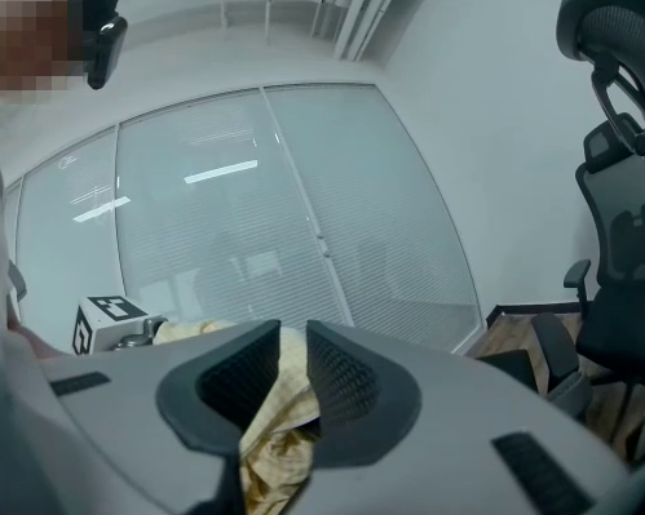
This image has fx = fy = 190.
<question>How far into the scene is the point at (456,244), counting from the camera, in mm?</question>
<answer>1386 mm from the camera.</answer>
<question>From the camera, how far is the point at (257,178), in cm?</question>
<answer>Around 100.7 cm.</answer>
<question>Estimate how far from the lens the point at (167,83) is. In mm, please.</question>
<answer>Approximately 860 mm.</answer>
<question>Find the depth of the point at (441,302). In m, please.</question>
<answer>I'd estimate 1.267 m.</answer>
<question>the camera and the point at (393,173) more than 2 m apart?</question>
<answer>no</answer>
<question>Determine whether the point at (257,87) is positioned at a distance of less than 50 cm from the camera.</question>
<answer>no</answer>
